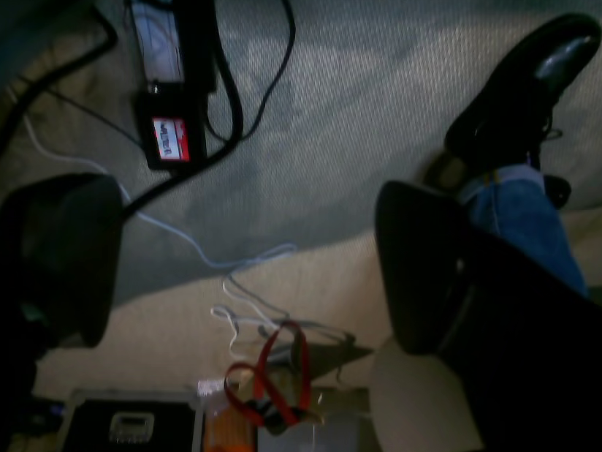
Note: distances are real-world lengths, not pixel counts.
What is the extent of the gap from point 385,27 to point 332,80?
0.10 metres

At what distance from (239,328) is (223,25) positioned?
2.717 ft

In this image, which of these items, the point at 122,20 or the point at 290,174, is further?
the point at 290,174

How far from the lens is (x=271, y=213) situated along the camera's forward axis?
83.9 cm

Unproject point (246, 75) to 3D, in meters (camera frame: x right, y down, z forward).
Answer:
(-0.086, -0.234, 0.628)

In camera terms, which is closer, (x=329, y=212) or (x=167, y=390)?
(x=329, y=212)

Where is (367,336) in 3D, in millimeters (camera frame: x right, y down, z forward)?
(194, 331, 1222)

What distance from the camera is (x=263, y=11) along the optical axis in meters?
0.57

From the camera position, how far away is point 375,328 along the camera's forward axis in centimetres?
119.1

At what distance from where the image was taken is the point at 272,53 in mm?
609

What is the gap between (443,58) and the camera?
0.65 m

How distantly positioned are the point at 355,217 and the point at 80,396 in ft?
4.00

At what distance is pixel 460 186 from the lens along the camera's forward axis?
2.741 ft

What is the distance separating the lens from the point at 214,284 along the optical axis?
1004 mm

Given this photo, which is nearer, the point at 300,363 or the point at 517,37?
the point at 517,37

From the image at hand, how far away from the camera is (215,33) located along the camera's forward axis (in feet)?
1.82

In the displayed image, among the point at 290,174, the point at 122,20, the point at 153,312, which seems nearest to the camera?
the point at 122,20

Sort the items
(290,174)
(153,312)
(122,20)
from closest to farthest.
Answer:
(122,20) → (290,174) → (153,312)

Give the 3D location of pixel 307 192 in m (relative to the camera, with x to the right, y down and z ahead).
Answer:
(0.011, -0.066, 0.810)

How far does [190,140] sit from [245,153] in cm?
13.0

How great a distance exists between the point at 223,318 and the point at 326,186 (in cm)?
53.5

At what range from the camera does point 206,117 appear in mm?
662

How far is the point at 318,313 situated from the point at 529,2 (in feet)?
2.62
